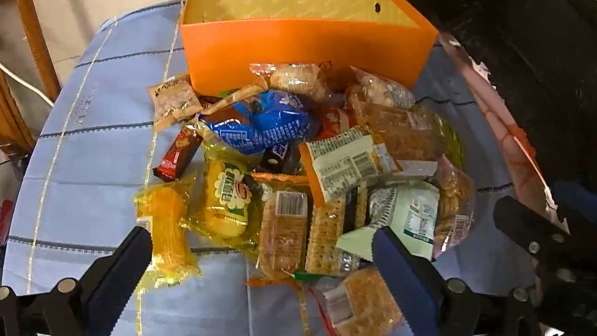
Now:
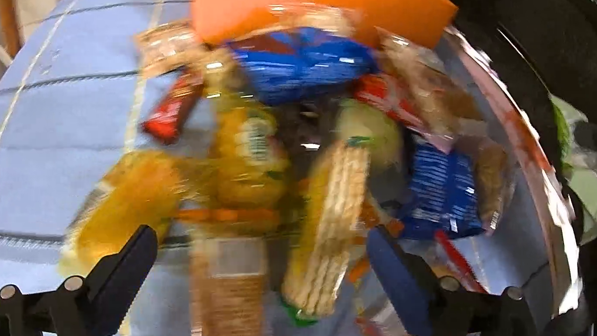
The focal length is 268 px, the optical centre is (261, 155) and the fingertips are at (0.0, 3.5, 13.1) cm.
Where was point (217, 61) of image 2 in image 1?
[197, 125]
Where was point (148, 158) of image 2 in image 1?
[160, 193]
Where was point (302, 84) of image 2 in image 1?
[257, 144]
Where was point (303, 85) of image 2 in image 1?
[258, 145]
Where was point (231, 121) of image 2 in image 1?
[213, 170]
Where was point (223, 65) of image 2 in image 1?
[202, 128]
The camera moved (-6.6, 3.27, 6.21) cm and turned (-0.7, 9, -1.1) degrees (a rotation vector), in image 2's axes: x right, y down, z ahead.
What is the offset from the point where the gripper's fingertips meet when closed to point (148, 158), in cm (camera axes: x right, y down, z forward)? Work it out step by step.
Match in image 1: (160, 193)
Lens distortion: too large to triangulate
Depth by eye ≈ 14.4 cm
Right of the camera ≈ -6.5 cm
Down from the camera ≈ 0.2 cm
From the fingertips = (right, down, depth) - fingertips = (-6.5, 0.2, 14.4) - (0.0, 3.5, 13.1) = (-6.5, -3.3, 1.3) cm
Between the fingers? no
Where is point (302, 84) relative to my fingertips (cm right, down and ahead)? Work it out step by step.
Match in image 1: (257, 144)
Lens distortion: small
Corrected for the turn = (257, 144) rotated by (0.7, -9, 1.1) degrees = (215, 140)
Disparity in x = 215 - 302 = -87 px
Pixels from centre = 215 - 261 = -46 px
Depth = (focal length · move right - pixels from centre · move ahead) / disparity = (268 · (-6.6) - (-46) · 6.21) / (-87) = (-1768.8 - (-285.66)) / (-87) = -1483.14 / (-87) = 17.0 cm
Right of the camera ≈ 2.7 cm
Down from the camera ≈ -4.7 cm
From the fingertips = (right, down, depth) - fingertips = (2.7, -4.7, 17.0) - (0.0, 3.5, 13.1) = (2.7, -8.2, 3.9) cm
Between the fingers? no
